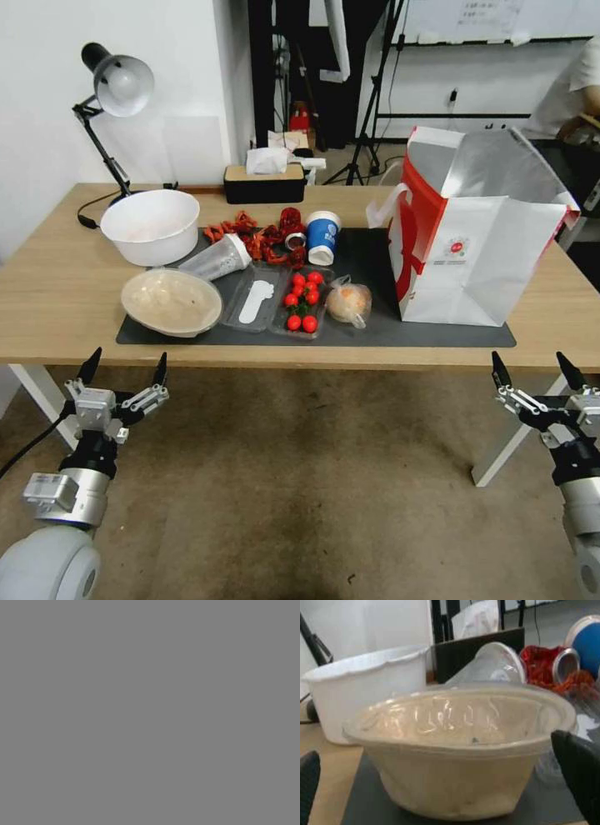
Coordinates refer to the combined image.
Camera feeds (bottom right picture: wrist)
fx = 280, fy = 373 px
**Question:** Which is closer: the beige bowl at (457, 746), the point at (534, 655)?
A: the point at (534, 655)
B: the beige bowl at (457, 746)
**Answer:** B

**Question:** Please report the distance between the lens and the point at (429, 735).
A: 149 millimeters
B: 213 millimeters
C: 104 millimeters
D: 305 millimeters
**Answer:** D

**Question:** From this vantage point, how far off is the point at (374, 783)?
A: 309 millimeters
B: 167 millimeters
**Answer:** A

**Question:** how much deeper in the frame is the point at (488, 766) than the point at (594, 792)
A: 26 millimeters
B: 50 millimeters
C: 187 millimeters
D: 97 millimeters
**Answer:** D

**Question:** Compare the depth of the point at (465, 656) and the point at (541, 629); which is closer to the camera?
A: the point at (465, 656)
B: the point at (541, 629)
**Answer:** A

